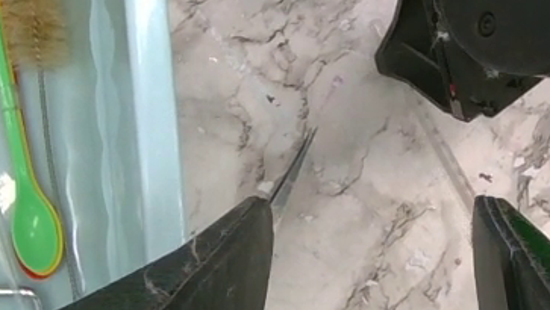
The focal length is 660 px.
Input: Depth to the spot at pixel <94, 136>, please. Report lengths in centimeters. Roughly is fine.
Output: Roughly 33 centimeters
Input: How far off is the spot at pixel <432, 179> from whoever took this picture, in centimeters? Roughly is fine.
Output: Roughly 37 centimeters
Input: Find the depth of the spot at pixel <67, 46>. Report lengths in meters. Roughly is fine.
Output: Roughly 0.33 meters
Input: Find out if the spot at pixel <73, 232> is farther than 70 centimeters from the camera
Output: Nope
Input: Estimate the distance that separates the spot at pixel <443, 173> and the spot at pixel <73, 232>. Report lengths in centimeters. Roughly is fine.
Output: Roughly 19 centimeters
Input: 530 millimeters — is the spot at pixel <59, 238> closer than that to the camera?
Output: Yep
